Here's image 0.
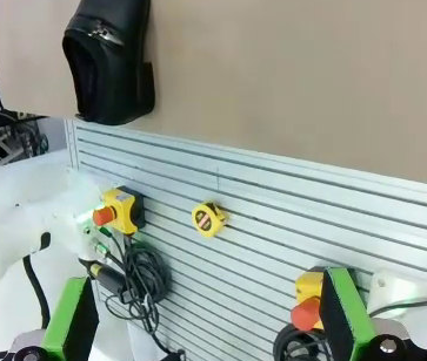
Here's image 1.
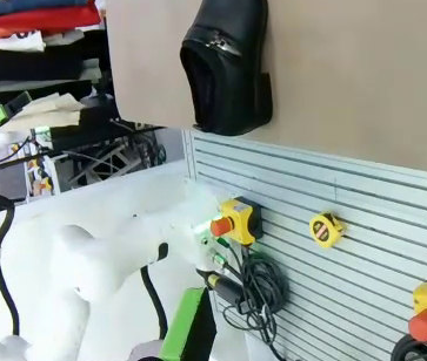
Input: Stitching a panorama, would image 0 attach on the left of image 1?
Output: no
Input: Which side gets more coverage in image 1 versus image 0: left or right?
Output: left
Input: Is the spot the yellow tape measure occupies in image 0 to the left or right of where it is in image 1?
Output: left
